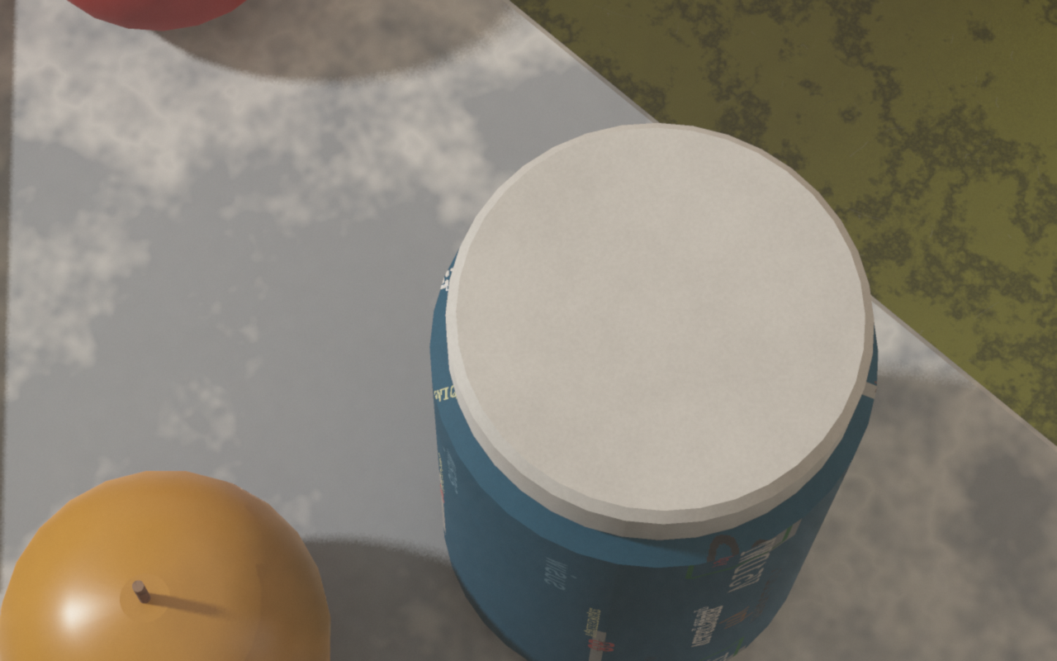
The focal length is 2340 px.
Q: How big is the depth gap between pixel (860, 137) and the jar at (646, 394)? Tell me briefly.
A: Looks like 44.4 in.
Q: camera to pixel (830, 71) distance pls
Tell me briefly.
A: The camera is 62.4 in from pixel (830, 71).
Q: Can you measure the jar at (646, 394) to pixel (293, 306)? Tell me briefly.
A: Around 6.9 in, point to point.
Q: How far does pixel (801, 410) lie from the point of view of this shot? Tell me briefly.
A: It's roughly 17.3 in from the lens.
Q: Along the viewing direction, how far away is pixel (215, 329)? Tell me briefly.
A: About 23.3 in from the camera.
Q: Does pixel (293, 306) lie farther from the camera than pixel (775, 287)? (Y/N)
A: Y.
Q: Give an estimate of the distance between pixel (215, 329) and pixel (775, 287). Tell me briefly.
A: 7.6 in or so.
